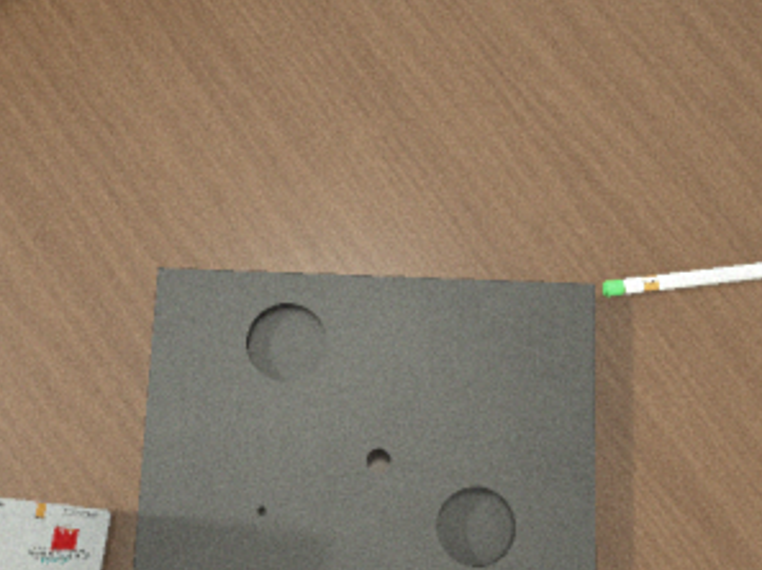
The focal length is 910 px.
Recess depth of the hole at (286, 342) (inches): 0.4 inches
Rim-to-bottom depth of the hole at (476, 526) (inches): 0.5 inches
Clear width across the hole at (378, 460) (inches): 0.5 inches
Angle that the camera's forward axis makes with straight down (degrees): 15 degrees
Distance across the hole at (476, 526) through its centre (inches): 1.4 inches
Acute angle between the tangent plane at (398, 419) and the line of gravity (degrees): 90 degrees
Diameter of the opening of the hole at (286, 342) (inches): 1.5 inches
